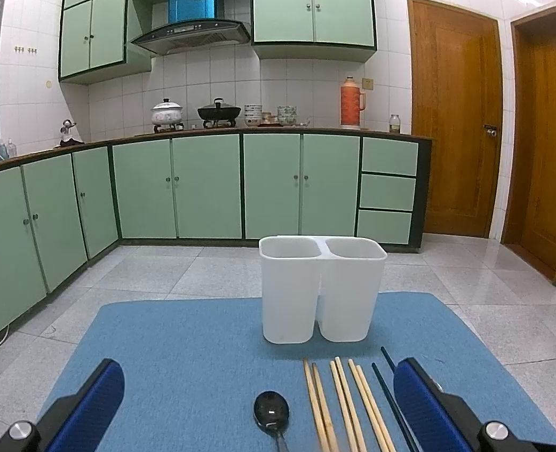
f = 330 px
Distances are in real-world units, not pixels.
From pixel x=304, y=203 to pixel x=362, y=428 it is 1.9 m.
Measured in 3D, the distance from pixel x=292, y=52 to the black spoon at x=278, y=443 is 2.4 m.
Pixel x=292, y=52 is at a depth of 2.1 m.
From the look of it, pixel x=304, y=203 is 2.1 m from the camera.
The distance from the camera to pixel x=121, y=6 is 1.8 m.
